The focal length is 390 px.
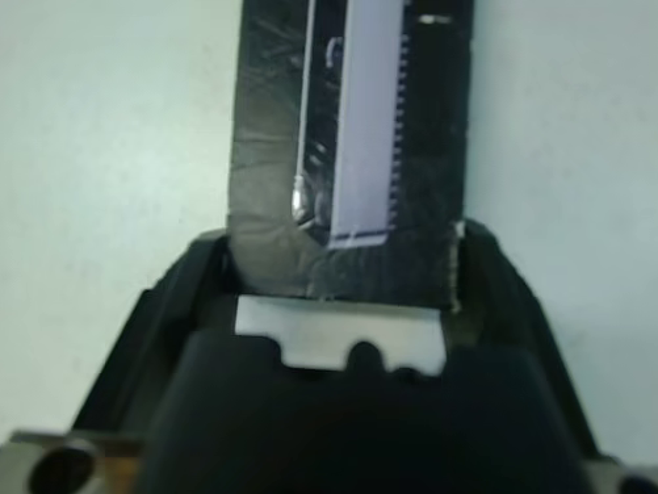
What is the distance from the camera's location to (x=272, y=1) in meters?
0.101

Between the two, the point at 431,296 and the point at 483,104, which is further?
the point at 483,104

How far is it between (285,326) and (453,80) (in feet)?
0.262

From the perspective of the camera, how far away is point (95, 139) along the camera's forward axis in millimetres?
115

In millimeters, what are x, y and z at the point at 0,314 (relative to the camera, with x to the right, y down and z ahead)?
(-96, 20, 113)

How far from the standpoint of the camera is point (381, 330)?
0.377 feet

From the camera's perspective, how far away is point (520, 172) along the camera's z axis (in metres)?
0.116

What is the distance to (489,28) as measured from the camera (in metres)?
0.117

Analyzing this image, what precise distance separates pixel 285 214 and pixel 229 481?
0.065 metres

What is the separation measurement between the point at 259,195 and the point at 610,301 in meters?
0.109

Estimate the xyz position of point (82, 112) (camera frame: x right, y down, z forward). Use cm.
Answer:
(-7.1, -3.9, 11.5)

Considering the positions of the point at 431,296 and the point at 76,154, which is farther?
the point at 76,154

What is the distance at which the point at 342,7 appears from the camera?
0.326 ft

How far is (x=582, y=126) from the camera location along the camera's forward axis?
0.117m

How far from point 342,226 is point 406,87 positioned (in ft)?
0.123

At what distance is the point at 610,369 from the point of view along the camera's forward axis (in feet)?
0.378

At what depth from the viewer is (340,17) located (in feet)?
0.325

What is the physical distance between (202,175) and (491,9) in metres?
0.098

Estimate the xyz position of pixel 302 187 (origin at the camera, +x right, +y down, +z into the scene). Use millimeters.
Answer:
(-6, -15, 97)

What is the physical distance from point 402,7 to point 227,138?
0.058 meters
